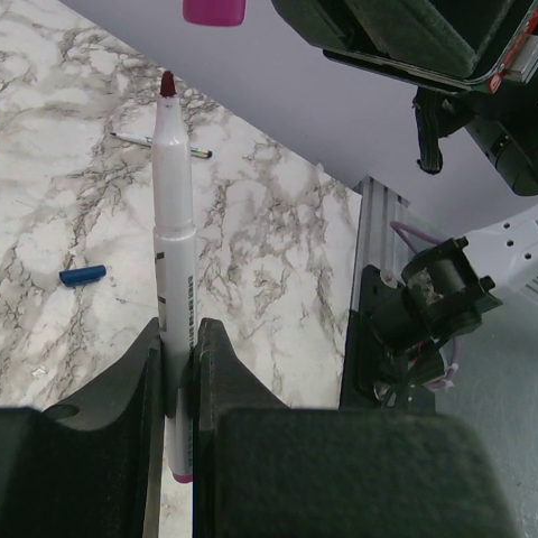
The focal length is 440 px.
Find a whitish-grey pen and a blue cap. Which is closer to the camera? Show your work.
Whitish-grey pen: at (172, 223), depth ~ 9.5 cm
Blue cap: at (82, 274), depth ~ 39.4 cm
Depths: 9.5 < 39.4
Answer: whitish-grey pen
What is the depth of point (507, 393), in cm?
58.7
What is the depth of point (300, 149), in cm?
72.4
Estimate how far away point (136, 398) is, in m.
0.082
